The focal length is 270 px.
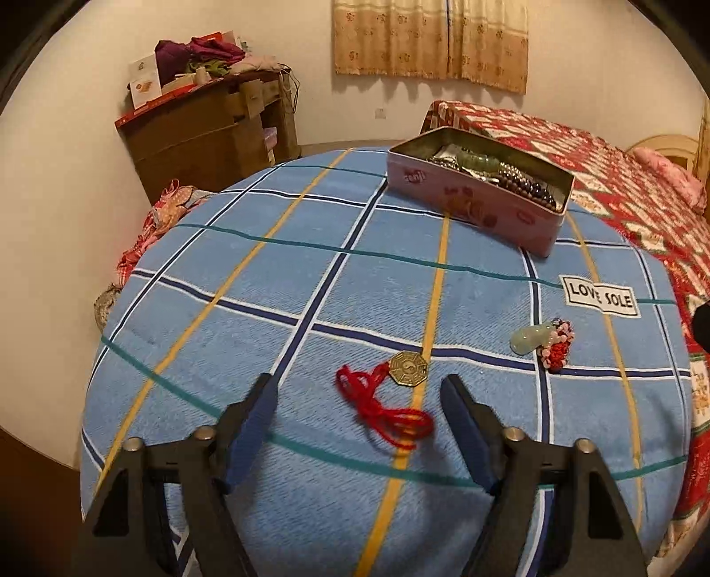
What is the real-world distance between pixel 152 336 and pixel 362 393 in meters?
0.162

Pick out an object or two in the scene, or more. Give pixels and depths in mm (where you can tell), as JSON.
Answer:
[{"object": "brass octagonal pendant", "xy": [408, 368], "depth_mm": 151}, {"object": "pink tin", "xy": [475, 209], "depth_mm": 237}, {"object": "blue plaid cloth", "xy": [267, 285], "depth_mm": 199}, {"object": "red cord", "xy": [386, 411]}]

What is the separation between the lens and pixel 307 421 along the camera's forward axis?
12.9 cm

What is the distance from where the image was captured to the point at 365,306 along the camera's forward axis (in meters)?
0.184

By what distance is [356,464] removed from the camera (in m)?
0.113

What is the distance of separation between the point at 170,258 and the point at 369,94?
82.70 inches

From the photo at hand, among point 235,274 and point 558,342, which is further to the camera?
point 235,274

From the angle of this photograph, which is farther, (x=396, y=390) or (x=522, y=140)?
(x=522, y=140)

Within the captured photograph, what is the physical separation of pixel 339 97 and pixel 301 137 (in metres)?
0.457

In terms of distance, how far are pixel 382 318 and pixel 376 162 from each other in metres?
0.262

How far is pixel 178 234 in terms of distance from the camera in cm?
25.0

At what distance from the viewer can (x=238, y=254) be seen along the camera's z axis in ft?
0.736

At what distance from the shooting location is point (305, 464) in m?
0.112

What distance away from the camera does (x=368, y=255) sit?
0.218 metres

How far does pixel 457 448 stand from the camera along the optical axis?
115mm

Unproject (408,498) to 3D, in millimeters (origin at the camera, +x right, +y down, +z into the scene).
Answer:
(23, 86, 99)

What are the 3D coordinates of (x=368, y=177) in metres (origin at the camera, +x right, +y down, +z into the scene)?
(0.014, -0.159, 0.312)

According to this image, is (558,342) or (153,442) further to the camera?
(558,342)
